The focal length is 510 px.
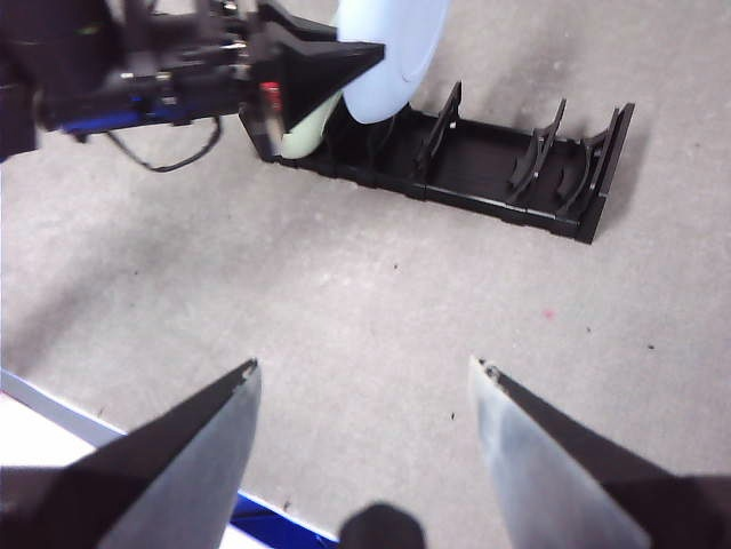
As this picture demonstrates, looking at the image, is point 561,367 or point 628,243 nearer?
point 561,367

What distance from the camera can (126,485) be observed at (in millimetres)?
71

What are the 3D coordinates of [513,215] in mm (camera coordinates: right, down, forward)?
(144, -59, 535)

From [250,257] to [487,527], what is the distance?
35.6cm

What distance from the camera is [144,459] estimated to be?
8.1cm

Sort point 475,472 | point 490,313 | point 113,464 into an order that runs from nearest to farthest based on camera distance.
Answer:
point 113,464 → point 475,472 → point 490,313

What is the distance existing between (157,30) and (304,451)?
350 mm

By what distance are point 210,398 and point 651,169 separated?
1.855ft

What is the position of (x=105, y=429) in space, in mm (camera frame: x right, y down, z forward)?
(-263, 153, 506)

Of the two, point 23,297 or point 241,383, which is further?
point 23,297

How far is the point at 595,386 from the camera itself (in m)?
0.451

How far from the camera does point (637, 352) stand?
0.459 meters

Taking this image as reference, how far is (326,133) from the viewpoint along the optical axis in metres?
0.556

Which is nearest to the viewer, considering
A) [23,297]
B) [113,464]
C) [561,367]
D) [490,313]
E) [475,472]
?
[113,464]

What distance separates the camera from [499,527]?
0.412m

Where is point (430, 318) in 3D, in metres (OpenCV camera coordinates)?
(0.055, 0.045, 0.507)

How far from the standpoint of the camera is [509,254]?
527 mm

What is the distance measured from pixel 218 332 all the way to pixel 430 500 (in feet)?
0.873

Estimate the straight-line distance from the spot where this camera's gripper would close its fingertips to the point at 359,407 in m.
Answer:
0.365

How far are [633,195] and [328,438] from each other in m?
0.392

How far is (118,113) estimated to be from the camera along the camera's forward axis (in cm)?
32.8

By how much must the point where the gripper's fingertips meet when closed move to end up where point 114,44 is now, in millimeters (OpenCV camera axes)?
(-158, -168, 189)

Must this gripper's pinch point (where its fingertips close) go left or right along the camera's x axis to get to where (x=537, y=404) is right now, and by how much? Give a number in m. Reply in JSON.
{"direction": "right", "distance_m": 0.033}

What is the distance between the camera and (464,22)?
707 millimetres

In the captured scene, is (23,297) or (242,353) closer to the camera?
(242,353)

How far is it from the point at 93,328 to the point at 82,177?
0.762 ft

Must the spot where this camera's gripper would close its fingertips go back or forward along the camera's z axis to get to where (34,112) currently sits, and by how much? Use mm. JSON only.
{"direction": "forward", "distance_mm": 198}
